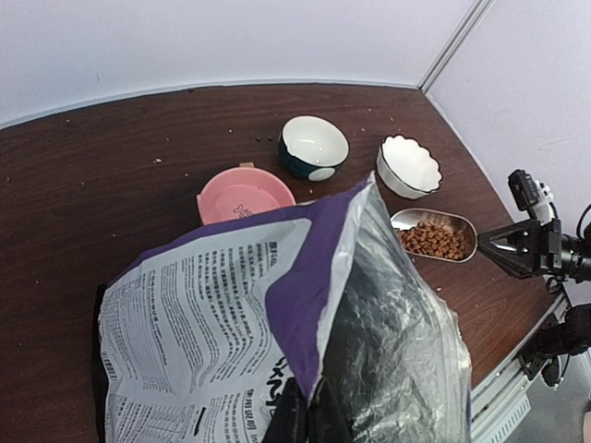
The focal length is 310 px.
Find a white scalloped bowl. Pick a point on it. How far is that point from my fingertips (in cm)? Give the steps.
Where the fingertips would meet: at (306, 391), depth ≈ 9.3 cm
White scalloped bowl: at (407, 166), depth ≈ 59.3 cm
Ahead = object depth - fingertip depth = 59.3 - 9.3 = 50.0 cm
Right of the fingertips ≈ 20.8 cm
Down from the fingertips ≈ -18.1 cm
Distance = √(ahead² + right² + down²) = √(50.0² + 20.8² + (-18.1)²) = 57.1 cm
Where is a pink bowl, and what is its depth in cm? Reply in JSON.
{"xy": [238, 193], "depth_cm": 42.8}
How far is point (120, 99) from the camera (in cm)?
48.6
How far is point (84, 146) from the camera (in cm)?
41.7
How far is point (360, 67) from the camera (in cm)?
70.8
